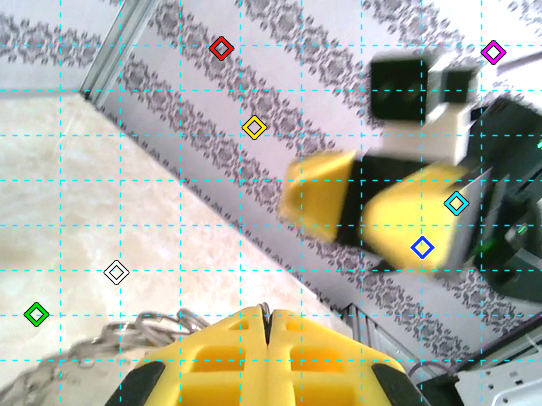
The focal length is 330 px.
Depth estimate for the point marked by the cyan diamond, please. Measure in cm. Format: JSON {"result_cm": 13.9}
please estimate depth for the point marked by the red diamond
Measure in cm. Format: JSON {"result_cm": 62.9}
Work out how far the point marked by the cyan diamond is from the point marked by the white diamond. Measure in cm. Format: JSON {"result_cm": 37.4}
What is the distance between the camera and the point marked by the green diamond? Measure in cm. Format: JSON {"result_cm": 30.6}
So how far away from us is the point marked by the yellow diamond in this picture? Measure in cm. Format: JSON {"result_cm": 66.7}
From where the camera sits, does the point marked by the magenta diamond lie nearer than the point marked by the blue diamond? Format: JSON {"result": false}
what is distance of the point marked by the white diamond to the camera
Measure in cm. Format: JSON {"result_cm": 39.7}
